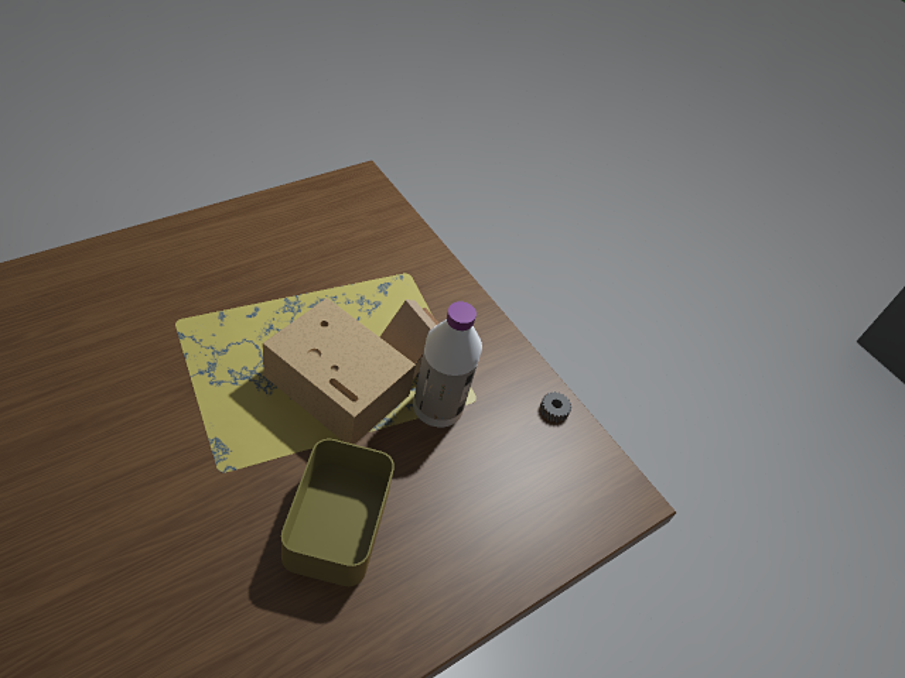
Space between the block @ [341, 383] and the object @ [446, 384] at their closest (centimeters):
0.6 cm
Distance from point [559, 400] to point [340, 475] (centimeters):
28.8 cm
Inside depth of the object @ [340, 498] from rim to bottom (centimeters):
4.9 cm
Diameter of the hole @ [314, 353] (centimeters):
1.6 cm
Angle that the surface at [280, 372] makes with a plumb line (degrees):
0°
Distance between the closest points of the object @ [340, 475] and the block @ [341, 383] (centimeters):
2.6 cm
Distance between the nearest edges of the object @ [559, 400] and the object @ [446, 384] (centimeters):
9.7 cm
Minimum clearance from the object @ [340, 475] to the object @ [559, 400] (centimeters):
21.8 cm
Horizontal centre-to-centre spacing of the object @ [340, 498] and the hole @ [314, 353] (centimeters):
18.1 cm
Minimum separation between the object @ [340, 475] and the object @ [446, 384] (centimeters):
9.1 cm
